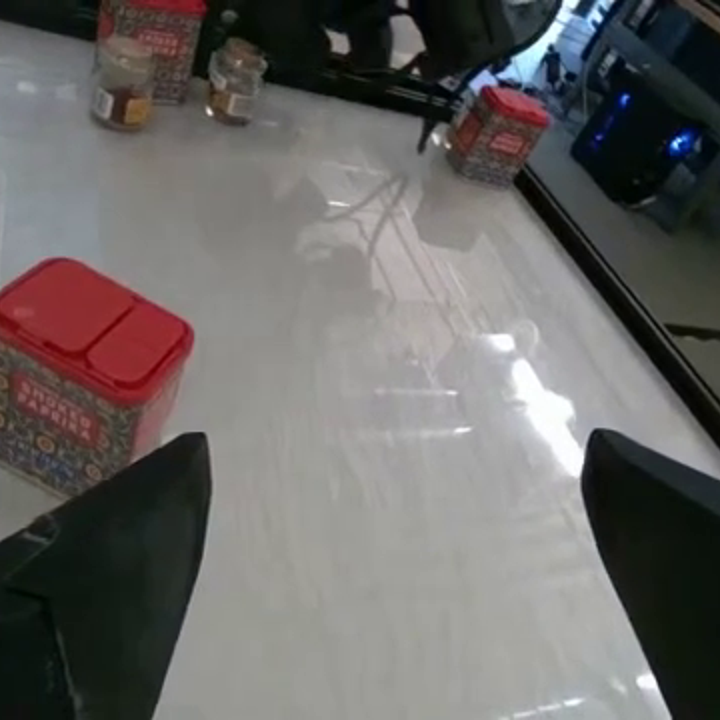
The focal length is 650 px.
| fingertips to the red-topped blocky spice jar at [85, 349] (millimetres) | 154 |
